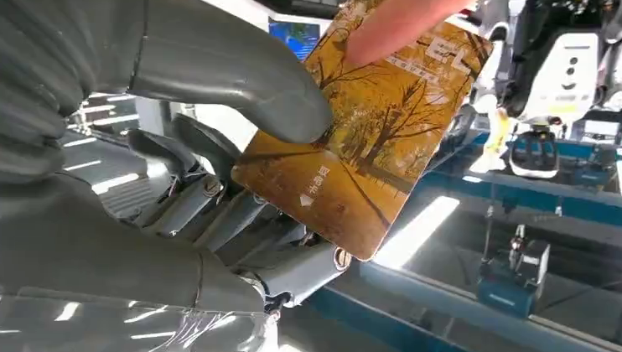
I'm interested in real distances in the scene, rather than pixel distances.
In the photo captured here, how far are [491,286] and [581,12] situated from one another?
1331 mm

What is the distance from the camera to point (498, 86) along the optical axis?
1.577 metres

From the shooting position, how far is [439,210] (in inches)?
130.01

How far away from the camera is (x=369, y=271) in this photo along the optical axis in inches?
100.97

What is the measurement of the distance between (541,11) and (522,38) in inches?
4.74

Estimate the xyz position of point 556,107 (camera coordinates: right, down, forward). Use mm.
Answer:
(1035, -288, 1498)

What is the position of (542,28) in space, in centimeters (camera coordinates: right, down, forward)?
(96.9, -61.5, 148.0)

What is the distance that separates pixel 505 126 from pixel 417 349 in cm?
125.4

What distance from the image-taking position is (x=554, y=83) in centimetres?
147.2

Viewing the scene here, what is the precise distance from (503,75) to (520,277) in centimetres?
101.0

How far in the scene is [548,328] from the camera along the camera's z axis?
74.55 inches

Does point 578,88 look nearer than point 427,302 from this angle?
Yes

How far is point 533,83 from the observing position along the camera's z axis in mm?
1495

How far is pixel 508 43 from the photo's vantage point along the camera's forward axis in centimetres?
153.4

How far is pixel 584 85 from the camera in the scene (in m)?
1.456

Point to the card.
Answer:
(365, 145)
